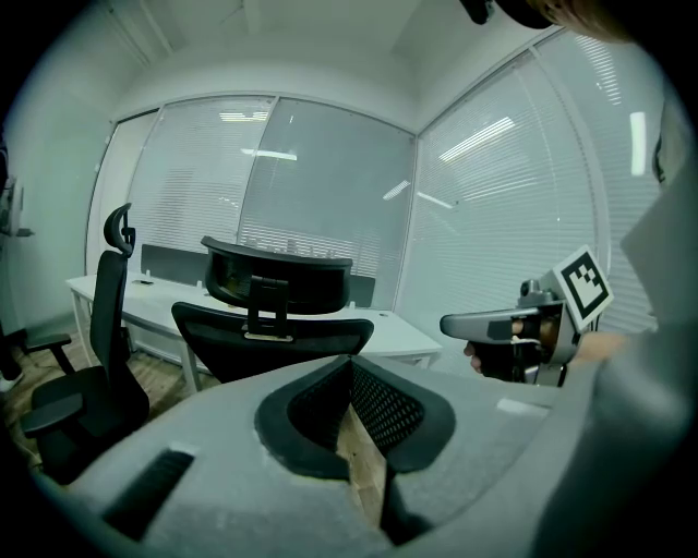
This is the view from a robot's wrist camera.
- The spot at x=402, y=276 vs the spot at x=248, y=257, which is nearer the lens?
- the spot at x=248, y=257
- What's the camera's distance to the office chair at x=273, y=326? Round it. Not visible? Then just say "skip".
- 26 centimetres
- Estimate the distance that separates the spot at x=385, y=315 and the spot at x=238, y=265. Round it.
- 105 centimetres
